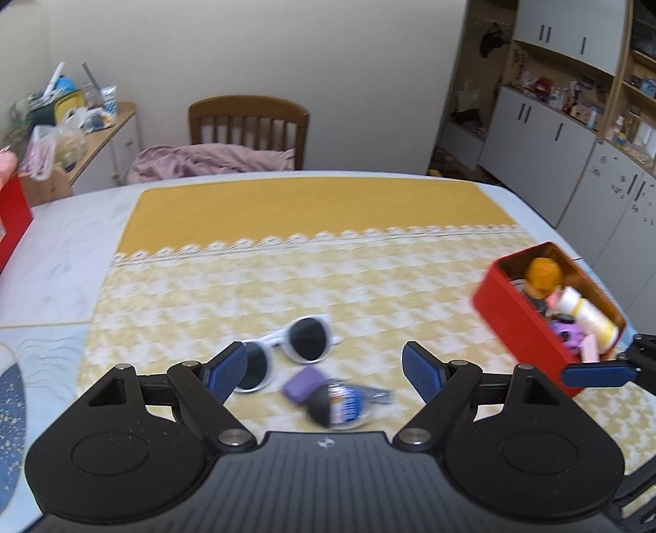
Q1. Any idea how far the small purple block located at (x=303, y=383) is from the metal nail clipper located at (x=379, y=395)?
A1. about 2.7 inches

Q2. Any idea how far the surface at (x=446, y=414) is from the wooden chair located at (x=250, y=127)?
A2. about 44.7 inches

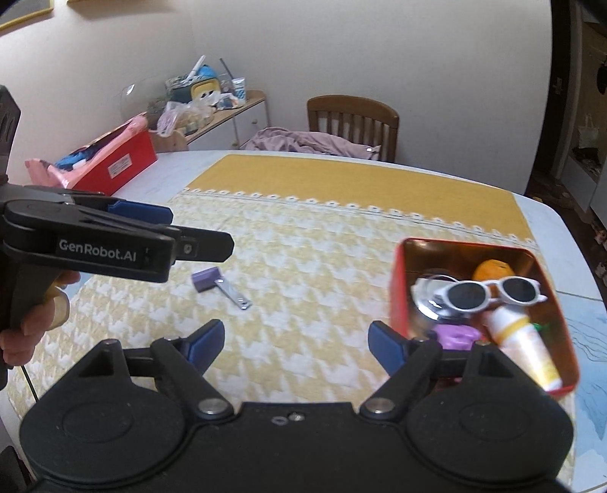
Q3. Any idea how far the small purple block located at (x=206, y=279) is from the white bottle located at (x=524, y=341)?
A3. about 14.2 inches

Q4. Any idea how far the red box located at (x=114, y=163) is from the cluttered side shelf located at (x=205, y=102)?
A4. about 19.5 inches

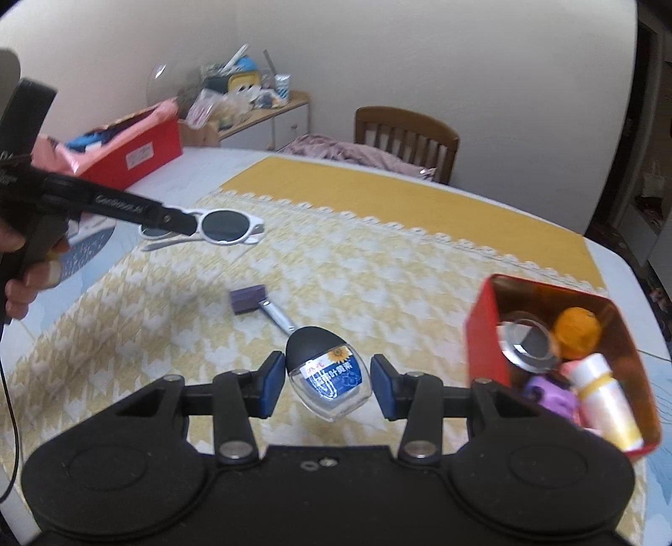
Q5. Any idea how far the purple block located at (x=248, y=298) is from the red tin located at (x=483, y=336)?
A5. about 8.8 inches

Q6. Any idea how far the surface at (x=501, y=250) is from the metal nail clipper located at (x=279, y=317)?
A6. about 12.9 inches

